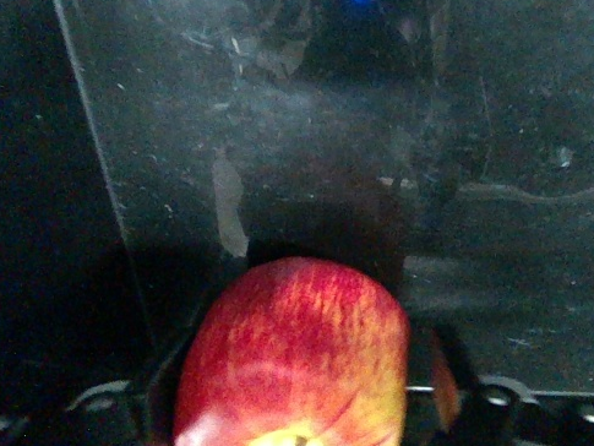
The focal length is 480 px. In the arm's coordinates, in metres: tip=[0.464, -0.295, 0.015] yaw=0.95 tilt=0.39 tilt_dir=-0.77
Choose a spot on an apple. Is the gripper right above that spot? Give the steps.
Apple: pixel (297, 360)
Spot straight below the gripper: (321, 302)
Gap right in the image ~ 0.000 m
Gap up in the image ~ 0.029 m, after correcting for the viewing angle (in raw pixels, the point is below the landing spot)
Image right, in the arm's axes = (cos(yaw), sin(yaw)) = (cos(0.95), sin(0.95)) = (0.582, 0.813)
Image up, in the arm's axes = (-sin(yaw), cos(yaw)) = (-0.813, 0.582)
Move = gap right * image right + gap up * image up = 0.000 * (0.582, 0.813) + 0.029 * (-0.813, 0.582) = (-0.024, 0.017) m
Target = tip + move = (0.464, -0.295) + (-0.024, 0.017) = (0.440, -0.278) m
Length of the move = sqrt((-0.024)**2 + 0.017**2) = 0.029 m
Lined up (within 0.02 m)? 0.029 >= 0.02, so no
